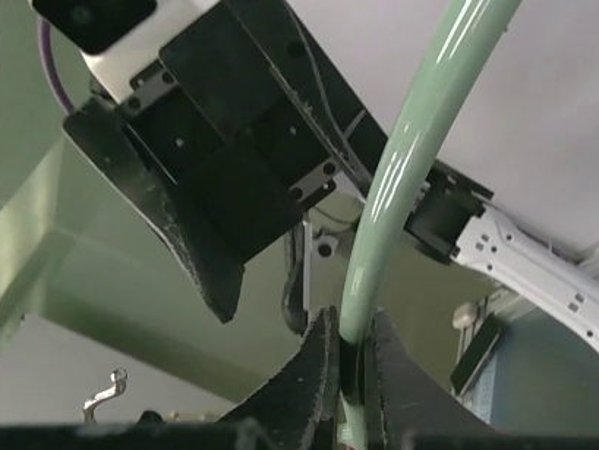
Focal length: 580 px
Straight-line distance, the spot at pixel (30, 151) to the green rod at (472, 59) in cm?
about 153.3cm
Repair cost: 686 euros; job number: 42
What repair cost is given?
686 euros
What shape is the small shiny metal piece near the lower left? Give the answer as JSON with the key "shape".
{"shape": "hooked"}
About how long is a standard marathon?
A standard marathon is about 42.2 kilometres long.
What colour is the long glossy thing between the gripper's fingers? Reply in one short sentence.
It is light green.
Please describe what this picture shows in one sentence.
A long, glossy green tube is held between dark gripper fingers, with black and white robot parts behind it.
